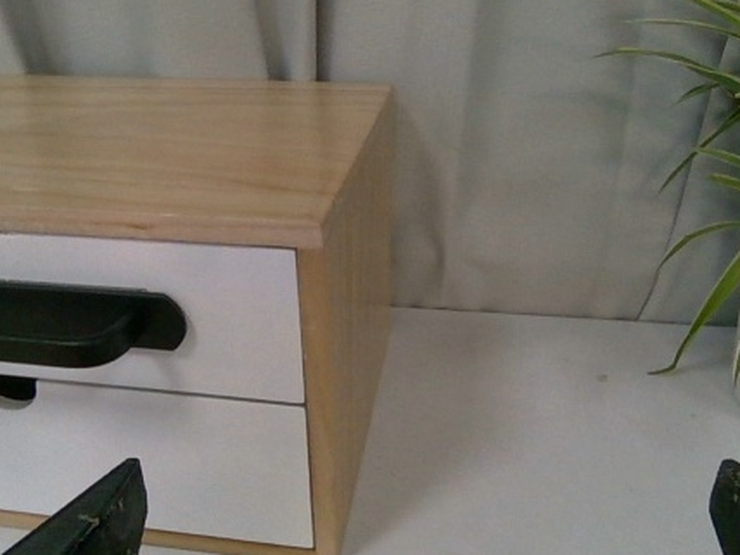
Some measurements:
Q1. Need depth of the drawer at (x=237, y=305) from the camera. (in cm) Just the number.
A1. 29.8

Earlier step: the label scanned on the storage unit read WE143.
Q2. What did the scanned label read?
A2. The scanned label read WE143.

Q3. Judging by depth only, is the surface at (x=158, y=31) nearer to the viewer than the surface at (x=130, y=175)? (yes/no)
A3. No.

Q4. What's the camera's distance to the surface at (x=101, y=332) (cm)? Just the number.
A4. 28.6

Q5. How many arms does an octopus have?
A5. An octopus has eight arms.

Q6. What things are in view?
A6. A small wooden cabinet with white drawers, a black handle, a green plant, a grey curtain, a white surface and dark gripper fingers are in view.

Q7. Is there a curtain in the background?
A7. Yes, a grey one.

Q8. distance camera the surface at (x=583, y=215)
(in cm) Just the number.
A8. 56.3

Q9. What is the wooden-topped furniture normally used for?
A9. It is normally used for storing things.

